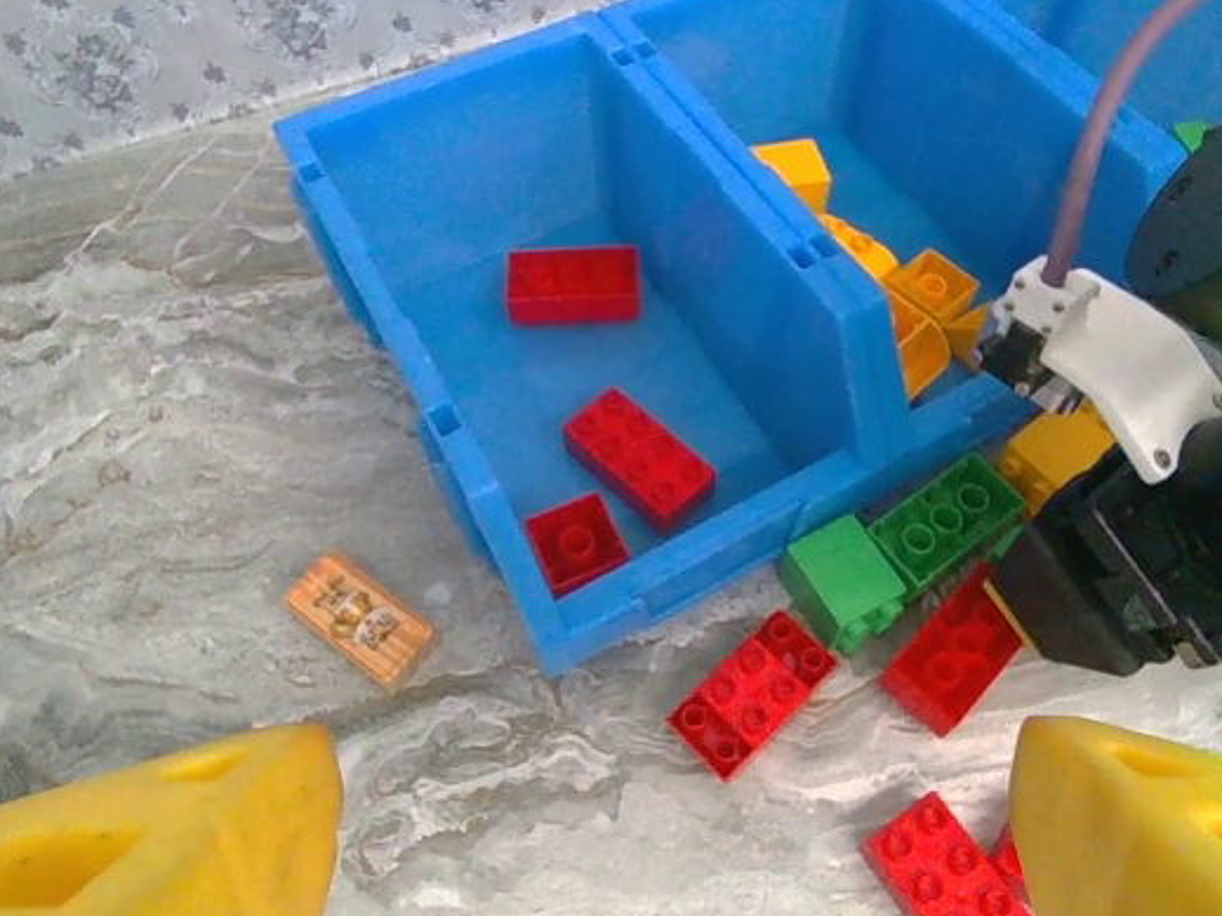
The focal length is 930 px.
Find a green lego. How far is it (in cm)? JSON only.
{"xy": [848, 594], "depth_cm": 35.7}
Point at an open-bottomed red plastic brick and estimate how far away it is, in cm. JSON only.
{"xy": [771, 676], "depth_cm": 35.3}
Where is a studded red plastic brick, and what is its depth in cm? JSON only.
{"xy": [613, 436], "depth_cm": 40.1}
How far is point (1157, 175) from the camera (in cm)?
36.8
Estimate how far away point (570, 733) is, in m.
0.360
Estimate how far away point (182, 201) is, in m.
0.513
